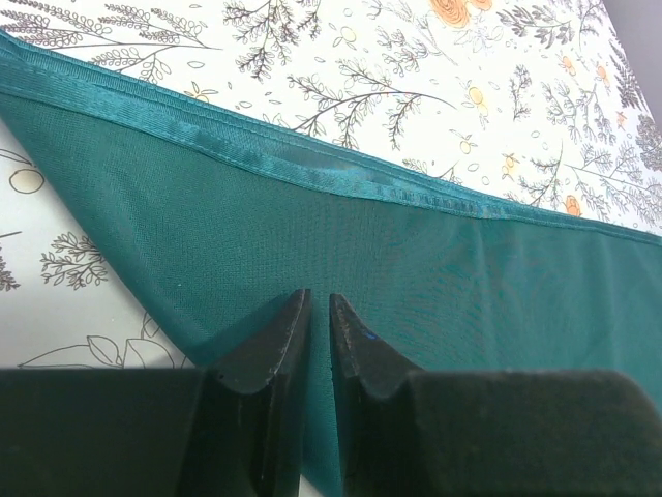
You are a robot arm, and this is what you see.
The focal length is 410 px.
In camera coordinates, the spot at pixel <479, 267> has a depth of 8.5 inches.
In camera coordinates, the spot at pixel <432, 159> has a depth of 8.5 inches.
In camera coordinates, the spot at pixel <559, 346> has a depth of 9.4 inches.
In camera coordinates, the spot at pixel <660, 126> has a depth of 15.9 inches.
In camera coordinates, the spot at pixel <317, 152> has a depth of 7.0 inches.
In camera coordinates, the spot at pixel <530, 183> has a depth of 10.2 inches.
